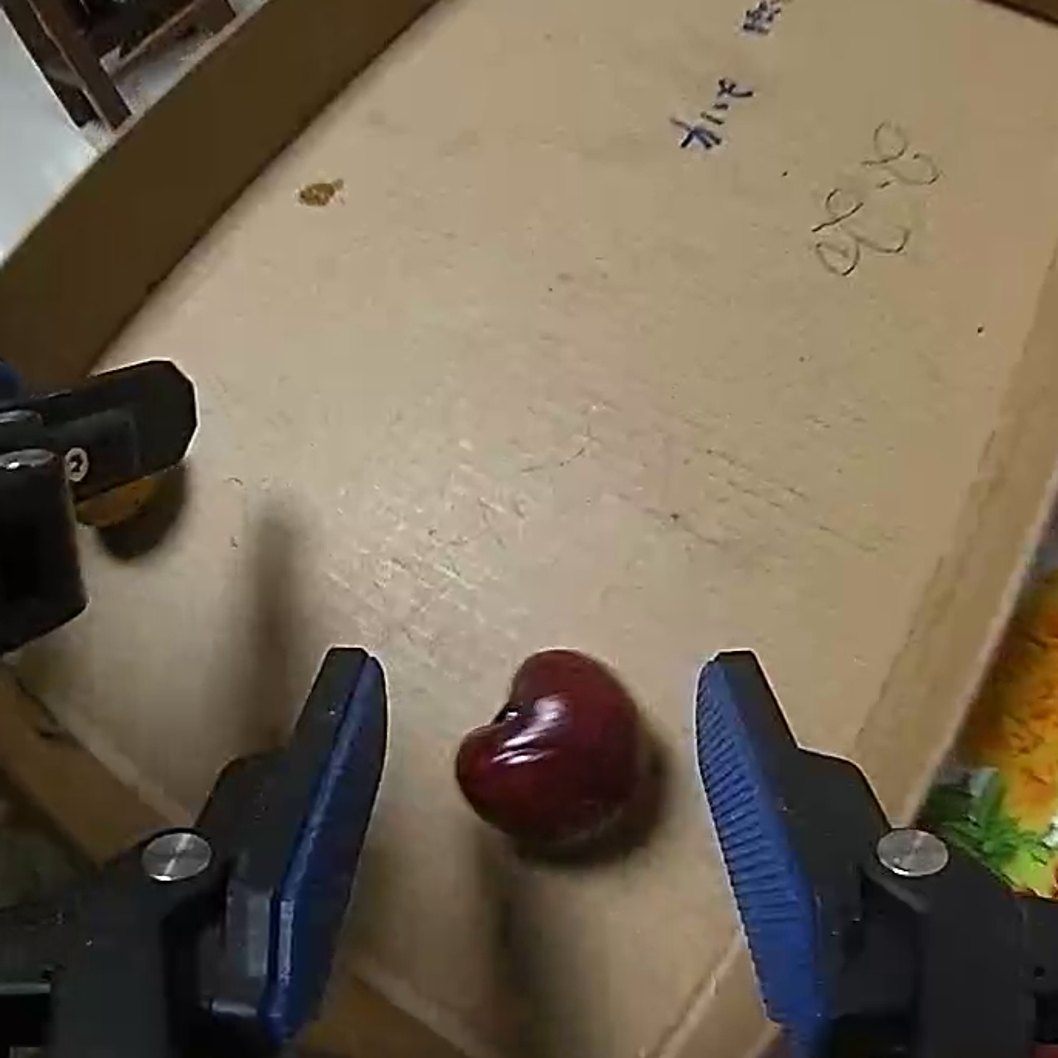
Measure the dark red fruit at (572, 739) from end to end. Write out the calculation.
True size: about 2.9 cm
Opposite edges: (503, 831), (619, 680)
Apparent size = sqrt((619 - 503)^2 + (831 - 680)^2) = 190 px
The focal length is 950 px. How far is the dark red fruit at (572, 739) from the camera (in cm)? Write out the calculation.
Distance = focal length * true size / apparent size = 950 * 2.9 / 190 = 14.5 cm
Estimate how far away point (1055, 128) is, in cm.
20.8
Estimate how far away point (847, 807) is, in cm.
8.6
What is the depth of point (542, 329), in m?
0.200
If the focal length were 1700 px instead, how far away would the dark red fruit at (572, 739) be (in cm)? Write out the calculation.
Distance = focal length * true size / apparent size = 1700 * 2.9 / 190 = 25.9 cm
